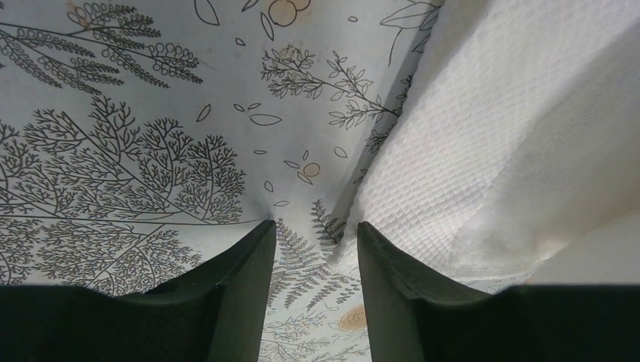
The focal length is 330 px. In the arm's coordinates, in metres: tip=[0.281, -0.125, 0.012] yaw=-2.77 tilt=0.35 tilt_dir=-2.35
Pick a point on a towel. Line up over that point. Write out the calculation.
Towel: at (503, 173)
Where the gripper would land: (310, 212)
Offset right in the picture: about 0.101 m
Offset up in the picture: about 0.007 m
Picture right, in the arm's axes = (cos(yaw), sin(yaw)) = (cos(-2.77), sin(-2.77)) = (-0.932, -0.363)
Picture up, in the arm's axes = (-sin(yaw), cos(yaw)) = (0.363, -0.932)
Move = offset right * picture right + offset up * picture up = 0.101 * (-0.932, -0.363) + 0.007 * (0.363, -0.932) = (-0.092, -0.043) m
Target = tip + move = (0.281, -0.125) + (-0.092, -0.043) = (0.189, -0.168) m
Length of the move = sqrt((-0.092)^2 + (-0.043)^2) = 0.102 m
Lined up before the move (within 0.02 m)? 0.102 >= 0.02, so no
